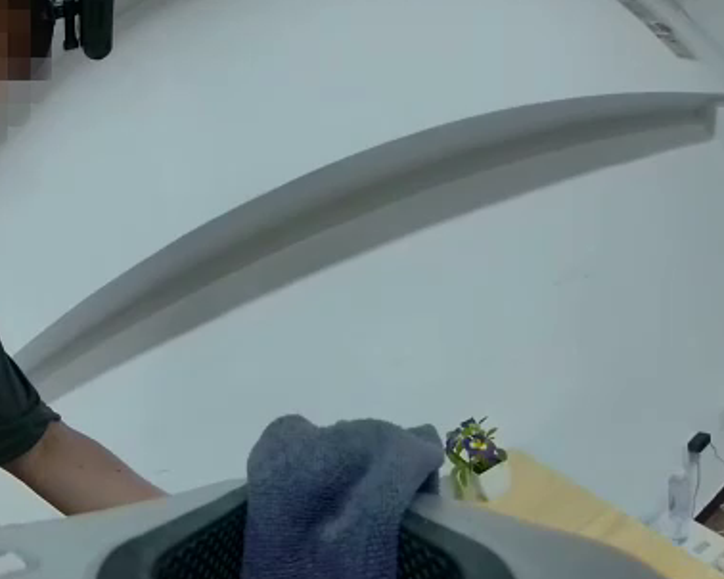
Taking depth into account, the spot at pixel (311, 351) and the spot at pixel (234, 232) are 34.7cm apart.
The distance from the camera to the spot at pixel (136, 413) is 61.9cm.
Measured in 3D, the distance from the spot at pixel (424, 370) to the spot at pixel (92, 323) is 96.8cm.
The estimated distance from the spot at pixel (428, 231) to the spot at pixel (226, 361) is 59.9cm.
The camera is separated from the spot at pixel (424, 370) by 64.6cm.
